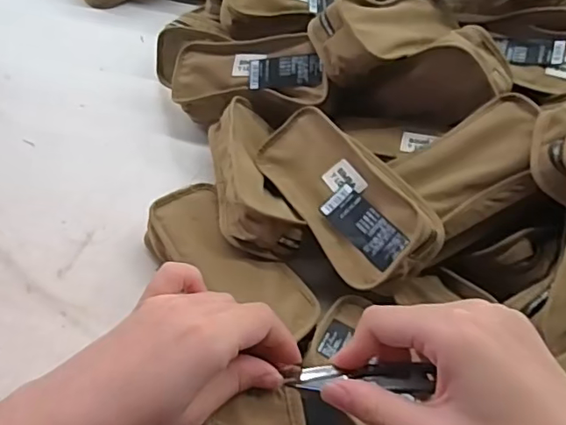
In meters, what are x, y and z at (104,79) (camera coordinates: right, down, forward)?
(-0.245, -0.184, 0.673)

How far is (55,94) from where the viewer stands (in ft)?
2.113

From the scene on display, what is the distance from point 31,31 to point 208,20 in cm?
28.0

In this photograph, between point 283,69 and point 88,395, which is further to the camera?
point 283,69

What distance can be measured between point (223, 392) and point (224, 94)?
0.405m

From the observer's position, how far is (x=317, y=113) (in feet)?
1.738

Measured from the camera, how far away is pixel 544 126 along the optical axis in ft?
1.588

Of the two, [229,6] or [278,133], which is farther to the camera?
[229,6]

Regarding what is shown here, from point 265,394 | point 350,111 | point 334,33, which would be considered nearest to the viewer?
point 265,394

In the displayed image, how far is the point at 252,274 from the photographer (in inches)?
18.97

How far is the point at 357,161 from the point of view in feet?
1.632

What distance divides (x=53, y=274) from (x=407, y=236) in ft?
1.086

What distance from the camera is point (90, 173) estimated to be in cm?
57.5

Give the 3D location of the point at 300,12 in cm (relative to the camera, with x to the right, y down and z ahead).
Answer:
(1.9, -25.0, 63.8)

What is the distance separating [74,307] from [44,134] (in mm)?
238

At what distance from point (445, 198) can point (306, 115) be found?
0.499 feet

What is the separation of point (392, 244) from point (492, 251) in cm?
11.8

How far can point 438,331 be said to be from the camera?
0.253 metres

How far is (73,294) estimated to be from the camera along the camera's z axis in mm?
492

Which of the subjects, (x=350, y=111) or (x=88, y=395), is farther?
(x=350, y=111)

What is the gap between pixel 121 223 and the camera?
0.548 meters

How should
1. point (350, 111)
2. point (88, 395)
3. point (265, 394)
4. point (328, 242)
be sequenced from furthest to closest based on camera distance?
point (350, 111) > point (328, 242) > point (265, 394) > point (88, 395)

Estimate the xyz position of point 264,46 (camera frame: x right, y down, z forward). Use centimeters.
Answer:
(-2.4, -19.0, 58.2)
